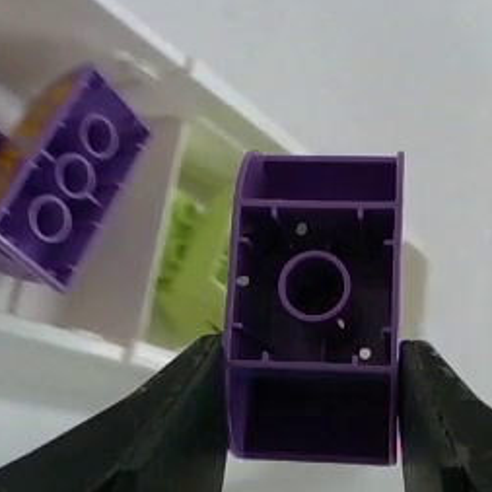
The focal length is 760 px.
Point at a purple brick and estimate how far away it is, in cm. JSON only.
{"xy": [310, 339], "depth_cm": 14.5}
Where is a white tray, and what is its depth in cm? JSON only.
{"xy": [22, 18], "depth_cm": 21.4}
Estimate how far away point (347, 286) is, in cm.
13.7
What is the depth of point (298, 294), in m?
0.145
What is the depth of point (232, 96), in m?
0.258
